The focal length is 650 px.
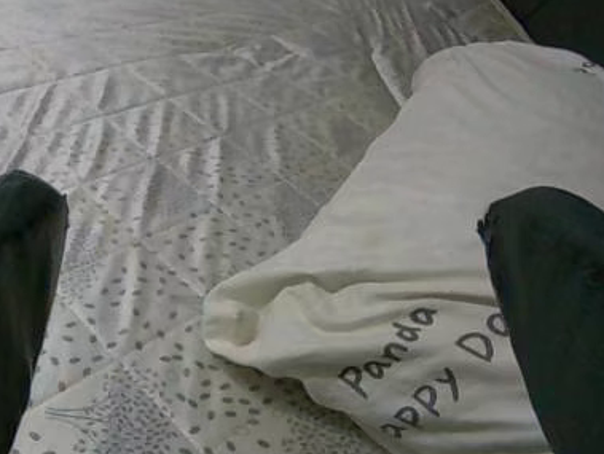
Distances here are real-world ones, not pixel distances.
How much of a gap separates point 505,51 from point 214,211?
0.437 m

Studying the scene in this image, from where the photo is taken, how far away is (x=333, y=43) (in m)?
1.093

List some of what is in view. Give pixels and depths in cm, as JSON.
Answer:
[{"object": "pillow", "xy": [512, 284], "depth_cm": 10.3}]

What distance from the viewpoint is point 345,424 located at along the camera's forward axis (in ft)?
1.756

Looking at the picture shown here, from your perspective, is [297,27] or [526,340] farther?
[297,27]

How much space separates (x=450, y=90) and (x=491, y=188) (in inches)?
8.09

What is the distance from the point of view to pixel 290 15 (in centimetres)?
114.1

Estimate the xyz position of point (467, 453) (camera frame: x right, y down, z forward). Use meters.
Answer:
(0.112, 0.155, 0.476)

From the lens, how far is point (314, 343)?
48.7 cm

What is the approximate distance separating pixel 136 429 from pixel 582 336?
1.471ft

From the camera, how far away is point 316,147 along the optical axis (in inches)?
32.87

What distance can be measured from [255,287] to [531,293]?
0.444 metres

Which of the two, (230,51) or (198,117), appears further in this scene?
(230,51)

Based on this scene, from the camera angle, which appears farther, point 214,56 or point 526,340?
point 214,56

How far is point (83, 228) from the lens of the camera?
2.030 feet

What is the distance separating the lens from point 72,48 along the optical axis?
0.876 metres

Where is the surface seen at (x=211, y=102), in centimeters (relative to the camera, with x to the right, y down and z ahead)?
(-12.3, -16.6, 85.1)

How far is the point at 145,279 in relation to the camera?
591 millimetres
